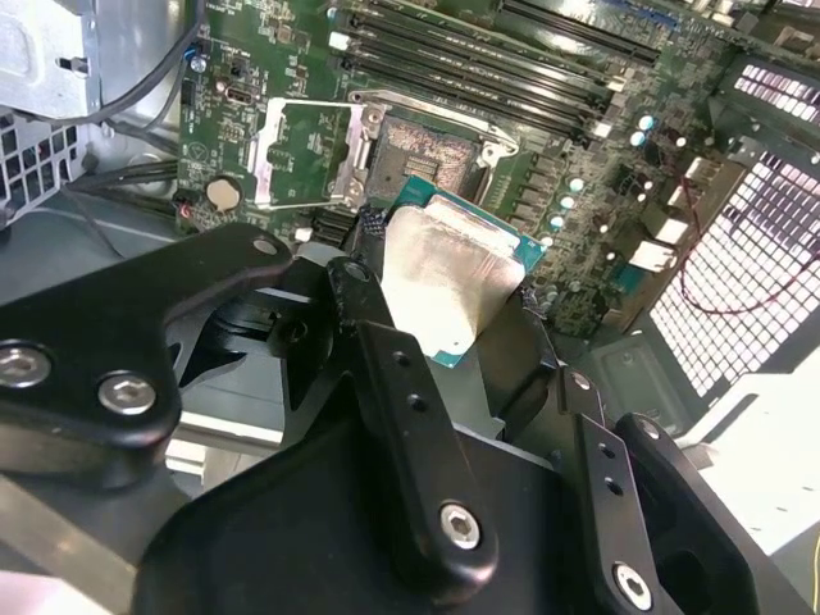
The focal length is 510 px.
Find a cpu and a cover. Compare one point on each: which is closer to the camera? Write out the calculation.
Cpu: pixel (449, 274), depth ~ 14.3 cm
Cover: pixel (301, 154), depth ~ 30.4 cm
Comparison: 14.3 < 30.4
Answer: cpu
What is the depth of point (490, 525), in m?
0.064
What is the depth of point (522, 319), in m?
0.138
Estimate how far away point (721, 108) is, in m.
0.280
